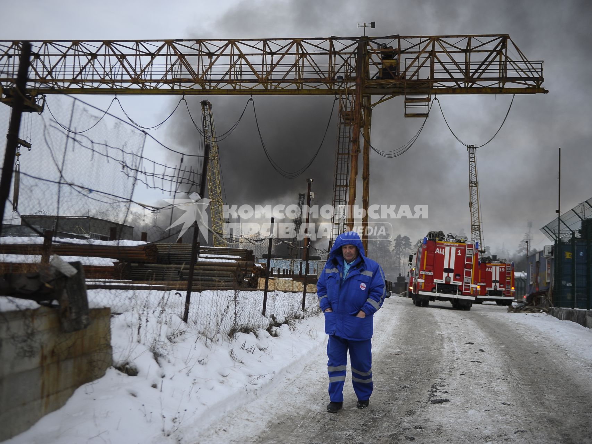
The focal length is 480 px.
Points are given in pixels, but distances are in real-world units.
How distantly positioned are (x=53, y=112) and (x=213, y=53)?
2108 cm

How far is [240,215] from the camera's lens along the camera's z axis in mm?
64975

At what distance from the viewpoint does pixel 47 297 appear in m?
3.79

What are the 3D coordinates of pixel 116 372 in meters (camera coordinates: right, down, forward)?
(-1.69, 1.42, 4.48)

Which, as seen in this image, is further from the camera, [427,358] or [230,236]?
[230,236]

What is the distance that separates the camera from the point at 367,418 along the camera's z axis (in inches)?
186

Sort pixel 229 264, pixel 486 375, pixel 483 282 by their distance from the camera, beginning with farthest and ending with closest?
pixel 483 282, pixel 229 264, pixel 486 375

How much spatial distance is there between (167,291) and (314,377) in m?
4.20

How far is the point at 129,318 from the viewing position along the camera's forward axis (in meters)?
5.46

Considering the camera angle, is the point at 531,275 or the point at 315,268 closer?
the point at 531,275

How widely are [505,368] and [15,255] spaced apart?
7.09 m

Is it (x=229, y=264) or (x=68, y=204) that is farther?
(x=229, y=264)

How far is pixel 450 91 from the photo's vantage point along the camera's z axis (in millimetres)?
24089

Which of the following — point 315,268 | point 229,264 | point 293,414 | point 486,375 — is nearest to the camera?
point 293,414

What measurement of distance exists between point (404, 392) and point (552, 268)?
1578 centimetres

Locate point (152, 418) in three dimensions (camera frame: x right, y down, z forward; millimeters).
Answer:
(-1209, 1654, 4004)

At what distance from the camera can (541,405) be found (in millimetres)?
5200

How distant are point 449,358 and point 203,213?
15.3 ft

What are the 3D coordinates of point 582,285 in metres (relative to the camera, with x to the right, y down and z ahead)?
(8.21, 1.81, 13.66)

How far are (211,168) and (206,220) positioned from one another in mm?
48343

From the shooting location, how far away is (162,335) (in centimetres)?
563

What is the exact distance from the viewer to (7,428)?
3.26m

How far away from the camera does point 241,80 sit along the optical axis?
24.4 meters
